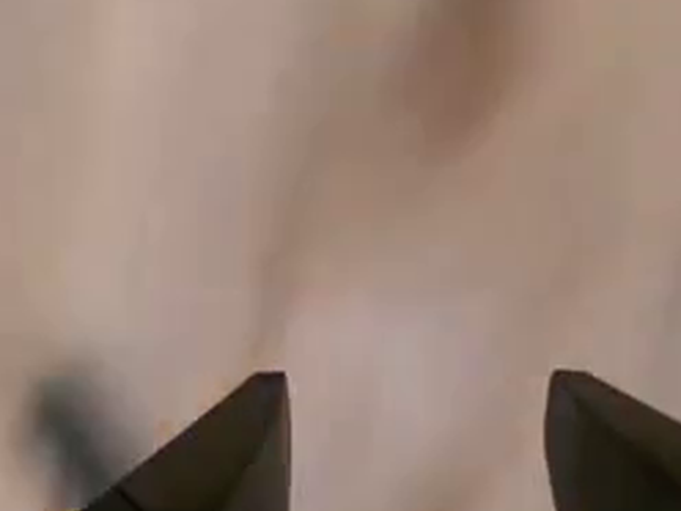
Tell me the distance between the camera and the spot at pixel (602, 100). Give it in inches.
6.5 inches
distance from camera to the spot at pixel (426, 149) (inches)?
6.8 inches
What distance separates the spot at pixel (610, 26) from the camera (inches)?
6.4 inches
